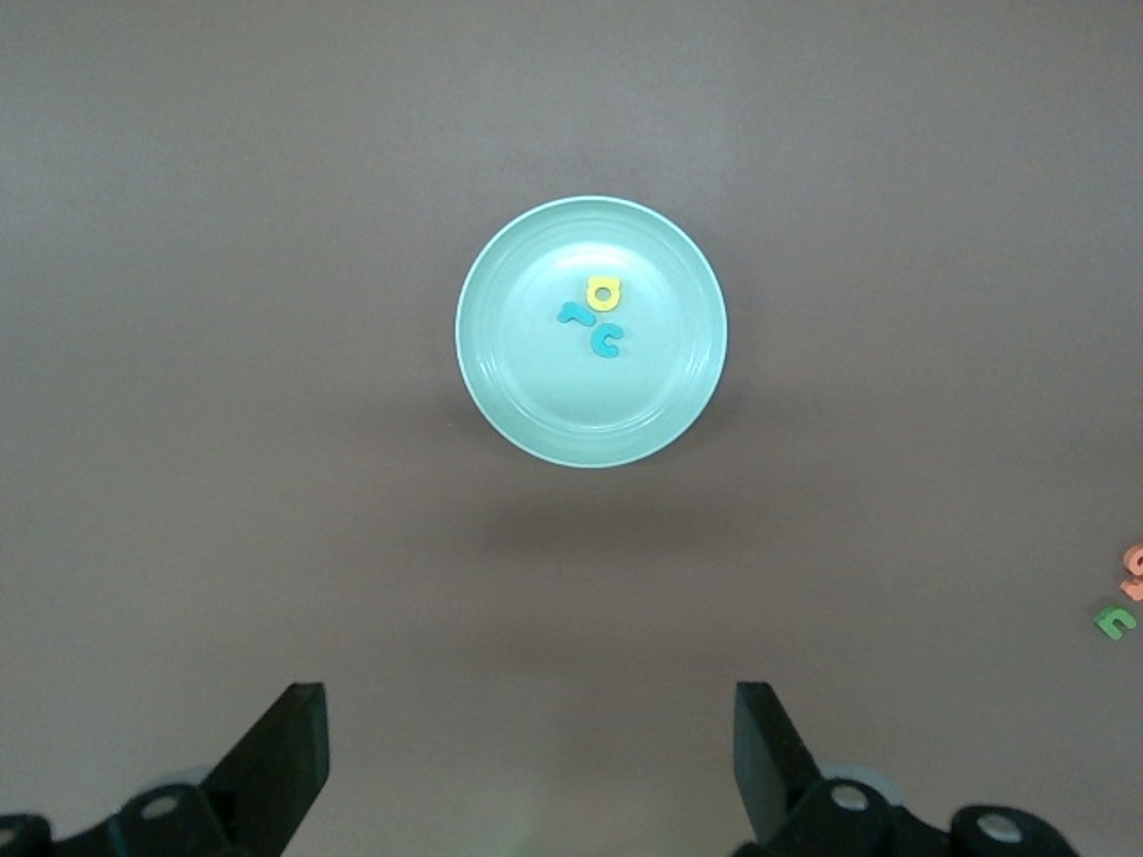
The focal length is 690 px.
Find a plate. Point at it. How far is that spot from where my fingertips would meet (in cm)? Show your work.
Where the fingertips would meet: pixel (533, 697), depth ≈ 16.4 cm
Plate: pixel (590, 311), depth ≈ 51.8 cm
Ahead = object depth - fingertip depth = 51.8 - 16.4 = 35.4 cm
Right of the fingertips ≈ 2.0 cm
Down from the fingertips ≈ -15.6 cm
Straight-line distance = sqrt(ahead^2 + right^2 + down^2) = sqrt(35.4^2 + 2.0^2 + (-15.6)^2) = 38.7 cm
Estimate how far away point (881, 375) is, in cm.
52.8
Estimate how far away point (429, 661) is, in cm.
60.5
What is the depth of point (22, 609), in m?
0.608
